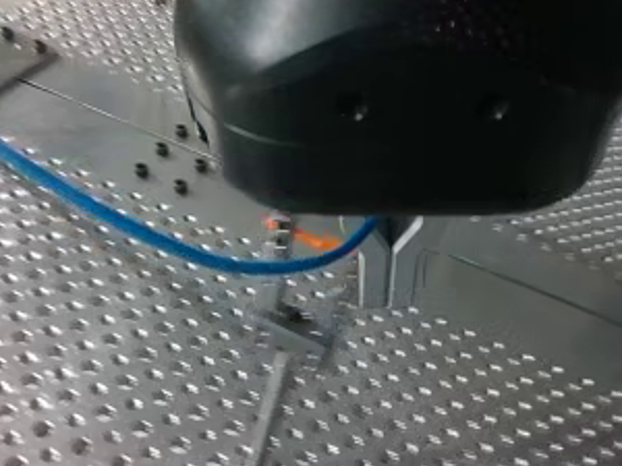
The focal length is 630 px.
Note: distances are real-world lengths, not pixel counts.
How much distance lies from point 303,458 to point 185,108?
314 millimetres

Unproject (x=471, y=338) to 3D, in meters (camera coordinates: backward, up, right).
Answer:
(-0.404, -0.069, 0.105)

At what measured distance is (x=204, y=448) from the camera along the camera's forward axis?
0.311 meters

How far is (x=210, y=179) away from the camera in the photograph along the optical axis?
46.6 centimetres

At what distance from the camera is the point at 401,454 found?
0.330 meters

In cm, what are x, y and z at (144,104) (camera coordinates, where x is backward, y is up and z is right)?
(-51.4, 10.2, -13.3)

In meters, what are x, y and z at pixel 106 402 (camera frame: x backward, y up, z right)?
(-0.319, -0.085, -0.102)

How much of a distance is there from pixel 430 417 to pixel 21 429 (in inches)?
8.25

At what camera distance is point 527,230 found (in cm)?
50.4

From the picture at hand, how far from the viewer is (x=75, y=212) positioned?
0.411m

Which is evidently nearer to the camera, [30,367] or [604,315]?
[30,367]

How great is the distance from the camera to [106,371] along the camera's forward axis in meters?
0.332

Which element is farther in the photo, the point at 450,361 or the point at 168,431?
the point at 450,361

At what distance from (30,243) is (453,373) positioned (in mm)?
266

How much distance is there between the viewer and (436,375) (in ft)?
1.228

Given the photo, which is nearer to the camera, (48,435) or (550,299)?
(48,435)

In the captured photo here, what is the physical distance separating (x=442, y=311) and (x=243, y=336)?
137 mm

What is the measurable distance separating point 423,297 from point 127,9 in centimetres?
41.0

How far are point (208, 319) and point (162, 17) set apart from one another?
36.9cm

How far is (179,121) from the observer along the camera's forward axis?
20.03 inches

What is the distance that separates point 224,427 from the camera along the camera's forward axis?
12.80 inches

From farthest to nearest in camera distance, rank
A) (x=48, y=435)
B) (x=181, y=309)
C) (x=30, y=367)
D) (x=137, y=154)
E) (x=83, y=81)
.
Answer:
(x=83, y=81)
(x=137, y=154)
(x=181, y=309)
(x=30, y=367)
(x=48, y=435)

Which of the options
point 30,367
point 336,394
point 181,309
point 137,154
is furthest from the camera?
point 137,154
